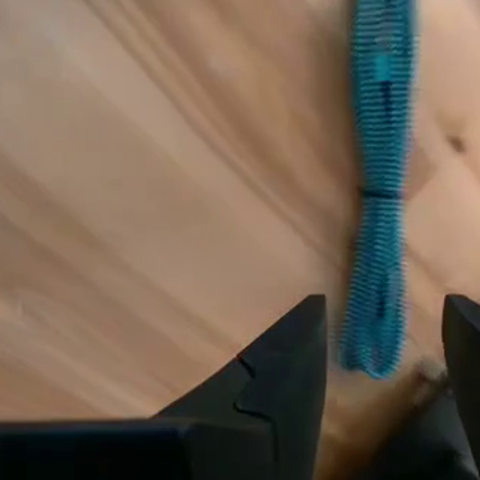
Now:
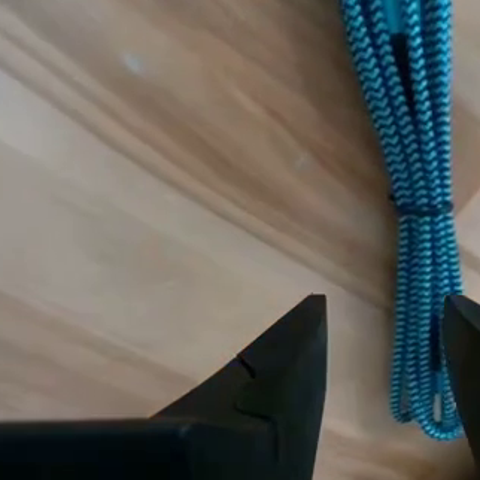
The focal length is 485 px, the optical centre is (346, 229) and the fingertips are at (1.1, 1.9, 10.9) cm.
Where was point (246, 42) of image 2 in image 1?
[287, 69]
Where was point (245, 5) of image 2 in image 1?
[292, 48]
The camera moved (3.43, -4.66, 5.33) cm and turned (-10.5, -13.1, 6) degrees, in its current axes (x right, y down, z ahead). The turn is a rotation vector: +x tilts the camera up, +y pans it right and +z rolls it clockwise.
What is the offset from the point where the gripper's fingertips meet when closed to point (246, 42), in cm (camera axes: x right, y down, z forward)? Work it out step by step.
Same point in image 1: (287, 69)
Lens distortion: small
With the camera's turn undone = (287, 69) rotated by (10.5, 13.1, -6) degrees = (376, -34)
Disparity in x = 376 − 246 = 130 px
Pixels from centre = 376 − 346 = 30 px
Depth = (focal length × move right − pixels from centre × move ahead) / disparity = (485 × 3.43 − 30 × 5.33) / 130 = (1663.55 − 159.9) / 130 = 1503.65 / 130 = 11.6 cm
Right of the camera = (x − centre x) × depth / focal length = (246 − 346) × 11.6 / 485 = -2.4 cm
Down from the camera = (y − centre y) × depth / focal length = (42 − 229) × 11.6 / 485 = -4.5 cm
Offset = (right, down, depth) − fingertips = (-2.4, -4.5, 11.6) − (1.1, 1.9, 10.9) = (-3.5, -6.4, 0.7) cm
Between the fingers? no
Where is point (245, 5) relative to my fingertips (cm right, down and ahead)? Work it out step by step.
Same point in image 1: (292, 48)
Lens distortion: small
With the camera's turn undone = (292, 48) rotated by (10.5, 13.1, -6) degrees = (378, -60)
Disparity in x = 378 − 245 = 133 px
Pixels from centre = 378 − 346 = 32 px
Depth = (focal length × move right − pixels from centre × move ahead) / disparity = (485 × 3.43 − 32 × 5.33) / 133 = (1663.55 − 170.56) / 133 = 1492.99 / 133 = 11.2 cm
Right of the camera = (x − centre x) × depth / focal length = (245 − 346) × 11.2 / 485 = -2.3 cm
Down from the camera = (y − centre y) × depth / focal length = (5 − 229) × 11.2 / 485 = -5.2 cm
Offset = (right, down, depth) − fingertips = (-2.3, -5.2, 11.2) − (1.1, 1.9, 10.9) = (-3.4, -7.1, 0.3) cm
Between the fingers? no
